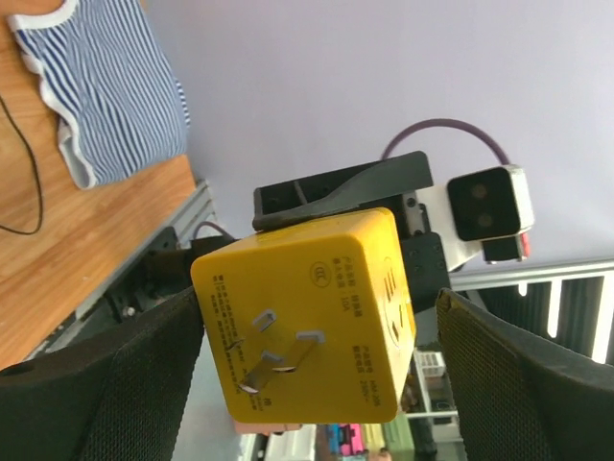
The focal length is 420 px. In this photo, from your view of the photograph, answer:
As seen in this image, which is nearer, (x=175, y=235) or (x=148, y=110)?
(x=148, y=110)

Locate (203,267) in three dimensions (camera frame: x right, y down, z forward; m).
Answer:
(-0.032, 0.011, 0.130)

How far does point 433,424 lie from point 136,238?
3965mm

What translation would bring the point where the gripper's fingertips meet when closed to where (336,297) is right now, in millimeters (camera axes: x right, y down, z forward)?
(3, -1, -33)

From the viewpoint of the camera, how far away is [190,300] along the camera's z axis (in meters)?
0.130

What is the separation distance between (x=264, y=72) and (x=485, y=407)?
2.431 feet

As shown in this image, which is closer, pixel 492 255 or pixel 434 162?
pixel 492 255

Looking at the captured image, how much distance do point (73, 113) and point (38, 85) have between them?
0.125 feet

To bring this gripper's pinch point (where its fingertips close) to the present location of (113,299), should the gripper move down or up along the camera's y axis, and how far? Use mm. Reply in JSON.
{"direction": "down", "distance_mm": 61}

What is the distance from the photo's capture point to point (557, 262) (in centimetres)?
89.2

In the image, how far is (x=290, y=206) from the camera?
0.780 ft

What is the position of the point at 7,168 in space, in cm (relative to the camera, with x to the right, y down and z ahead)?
(-26.7, -5.5, 37.4)

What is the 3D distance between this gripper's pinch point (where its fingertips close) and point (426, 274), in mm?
116

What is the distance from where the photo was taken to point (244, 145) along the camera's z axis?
81.6 cm

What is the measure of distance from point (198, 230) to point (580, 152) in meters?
0.754

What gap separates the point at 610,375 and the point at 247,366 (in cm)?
9.6

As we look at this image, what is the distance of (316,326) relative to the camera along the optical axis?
0.391 feet

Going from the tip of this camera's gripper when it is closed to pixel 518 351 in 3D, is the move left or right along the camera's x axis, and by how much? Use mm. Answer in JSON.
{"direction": "right", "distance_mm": 39}

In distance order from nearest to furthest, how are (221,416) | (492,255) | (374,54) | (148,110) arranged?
(492,255)
(148,110)
(374,54)
(221,416)

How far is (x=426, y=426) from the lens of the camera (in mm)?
3830

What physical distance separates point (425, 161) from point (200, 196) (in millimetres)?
647

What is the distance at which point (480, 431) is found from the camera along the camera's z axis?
104 mm

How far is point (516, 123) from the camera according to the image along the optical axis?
0.769 meters

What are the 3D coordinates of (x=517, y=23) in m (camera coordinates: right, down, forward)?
(0.361, -0.355, 0.694)

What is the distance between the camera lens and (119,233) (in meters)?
0.532

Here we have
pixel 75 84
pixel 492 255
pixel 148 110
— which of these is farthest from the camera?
pixel 148 110
